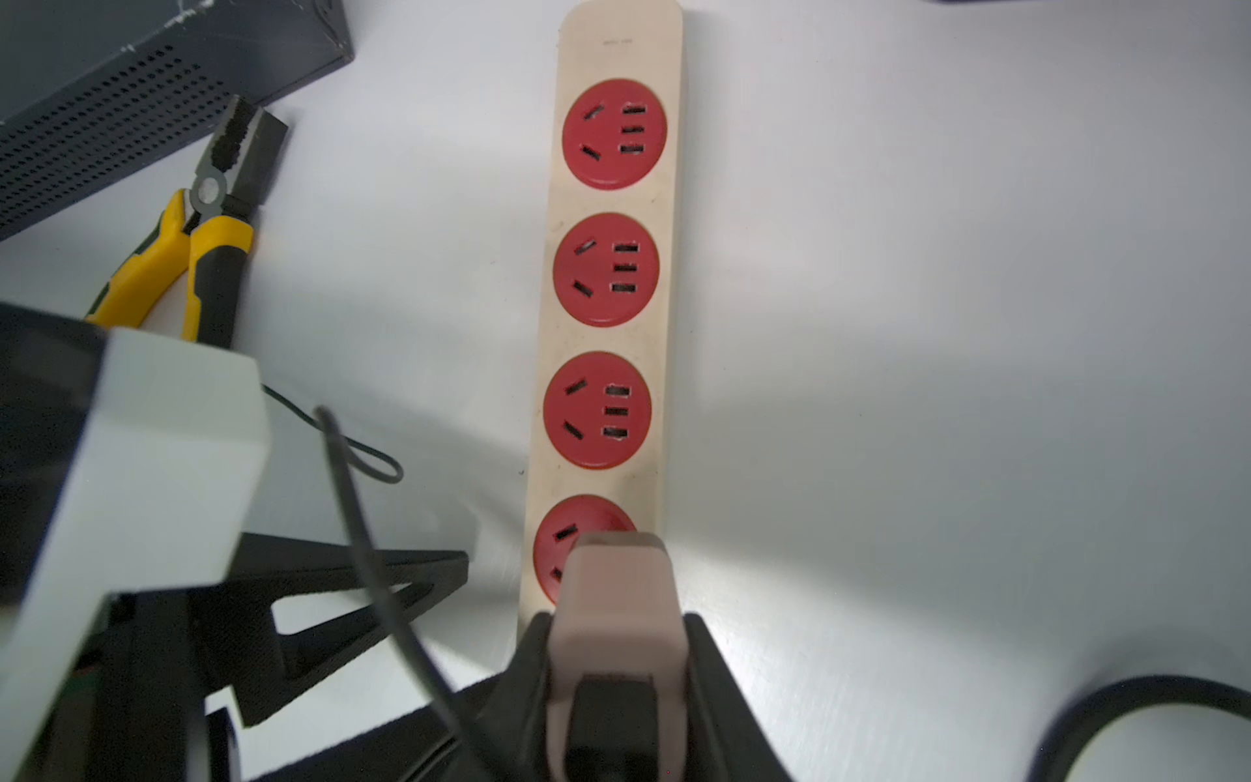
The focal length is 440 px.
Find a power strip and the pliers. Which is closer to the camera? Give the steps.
Power strip: pixel (597, 441), depth ≈ 14.6 cm
Pliers: pixel (197, 242), depth ≈ 19.8 cm
Compare the depths: 14.6 < 19.8
Answer: power strip
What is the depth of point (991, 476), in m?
0.150
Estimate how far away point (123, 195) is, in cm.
23.2
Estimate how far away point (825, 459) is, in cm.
16.0
